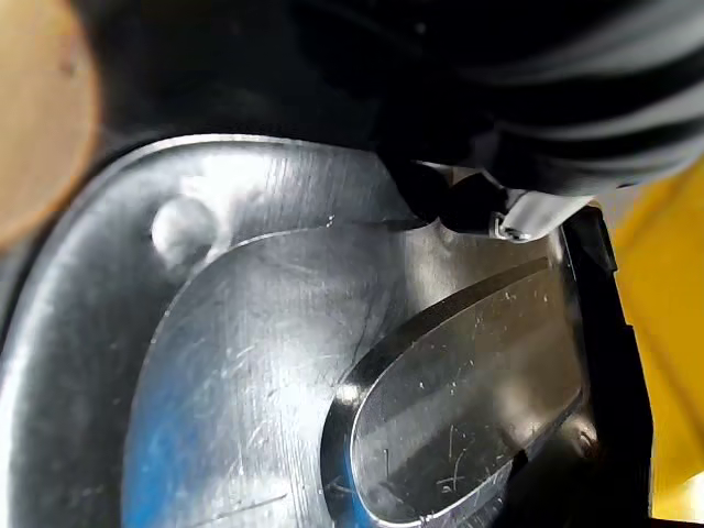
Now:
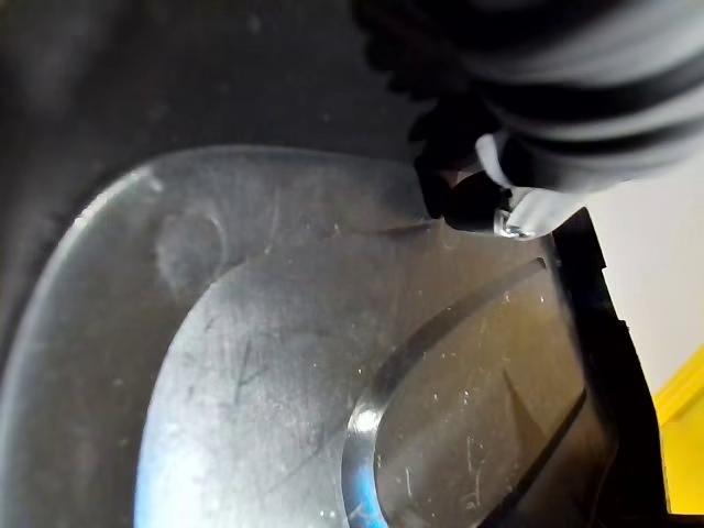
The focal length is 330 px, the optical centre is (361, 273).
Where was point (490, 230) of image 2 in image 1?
on the gripper
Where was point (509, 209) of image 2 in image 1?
on the gripper
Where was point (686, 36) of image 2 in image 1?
on the gripper
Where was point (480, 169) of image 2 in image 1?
on the gripper
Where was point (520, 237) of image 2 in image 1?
on the gripper
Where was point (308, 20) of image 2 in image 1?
out of view
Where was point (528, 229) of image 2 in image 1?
on the gripper
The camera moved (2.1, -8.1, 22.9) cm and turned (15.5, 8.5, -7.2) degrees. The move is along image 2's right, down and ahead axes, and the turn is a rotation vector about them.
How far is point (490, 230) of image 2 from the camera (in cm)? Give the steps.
Match in image 1: it moves with the camera, so can't triangulate
Estimated depth ≈ 9.5 cm
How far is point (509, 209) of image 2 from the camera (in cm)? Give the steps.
Match in image 1: it moves with the camera, so can't triangulate
Estimated depth ≈ 8.6 cm
